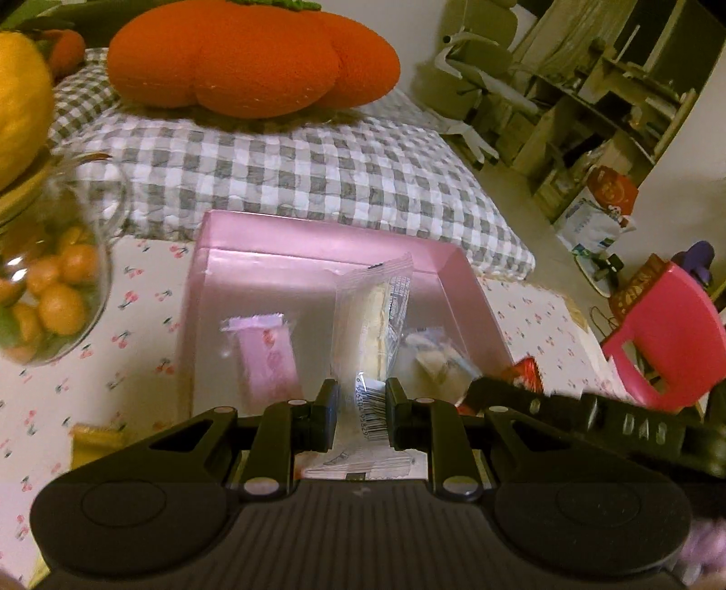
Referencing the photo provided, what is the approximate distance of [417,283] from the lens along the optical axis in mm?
350

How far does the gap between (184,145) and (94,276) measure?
0.144 meters

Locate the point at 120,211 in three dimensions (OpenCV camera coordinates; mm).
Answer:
(-209, -85, 233)

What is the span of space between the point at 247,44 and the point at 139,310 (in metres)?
0.240

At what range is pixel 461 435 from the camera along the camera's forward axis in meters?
0.079

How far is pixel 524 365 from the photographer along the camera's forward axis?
184mm

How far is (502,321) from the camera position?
369mm

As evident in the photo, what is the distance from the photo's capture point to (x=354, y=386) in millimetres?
143

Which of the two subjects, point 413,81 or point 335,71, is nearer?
point 335,71

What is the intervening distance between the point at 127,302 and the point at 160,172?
11.6cm

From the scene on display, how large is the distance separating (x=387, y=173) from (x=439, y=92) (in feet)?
6.465

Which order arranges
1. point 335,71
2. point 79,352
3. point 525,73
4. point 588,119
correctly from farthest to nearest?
1. point 525,73
2. point 588,119
3. point 335,71
4. point 79,352

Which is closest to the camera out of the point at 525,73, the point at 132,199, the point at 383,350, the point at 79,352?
the point at 383,350

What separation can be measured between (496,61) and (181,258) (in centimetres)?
204.1

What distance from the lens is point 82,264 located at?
18.0 centimetres

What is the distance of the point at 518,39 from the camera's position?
4.824 ft

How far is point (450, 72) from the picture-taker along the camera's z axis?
1398 mm

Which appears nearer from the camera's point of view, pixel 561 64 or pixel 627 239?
pixel 627 239

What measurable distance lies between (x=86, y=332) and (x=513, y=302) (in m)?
0.455

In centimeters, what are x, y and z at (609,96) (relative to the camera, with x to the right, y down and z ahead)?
(168.6, -142.7, 145.5)

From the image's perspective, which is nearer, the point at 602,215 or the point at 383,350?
the point at 383,350

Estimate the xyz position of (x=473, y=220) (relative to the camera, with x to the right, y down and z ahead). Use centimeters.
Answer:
(13.7, -10.7, 38.4)

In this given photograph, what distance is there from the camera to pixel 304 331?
0.267 meters
